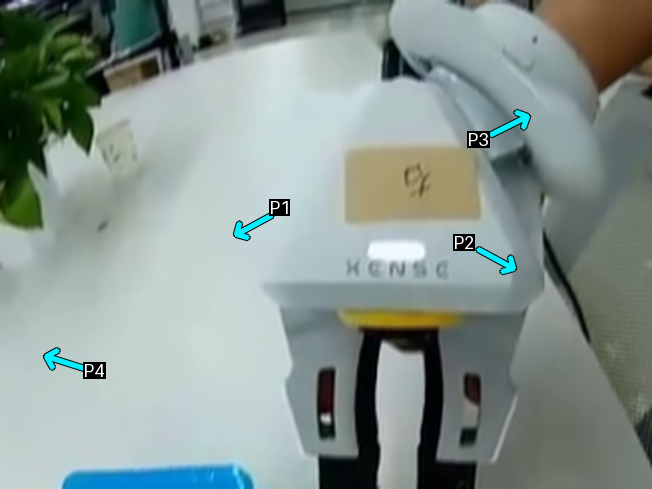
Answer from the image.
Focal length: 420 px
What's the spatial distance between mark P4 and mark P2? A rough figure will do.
Measured in 3D, the distance from mark P4 to mark P2 is 43 centimetres.

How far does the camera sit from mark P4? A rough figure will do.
The range from the camera to mark P4 is 34 centimetres.

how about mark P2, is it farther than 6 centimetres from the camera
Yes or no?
yes

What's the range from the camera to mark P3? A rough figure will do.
Mark P3 lies at roughly 8 centimetres from the camera.

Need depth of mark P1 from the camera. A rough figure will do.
The range from the camera to mark P1 is 43 centimetres.

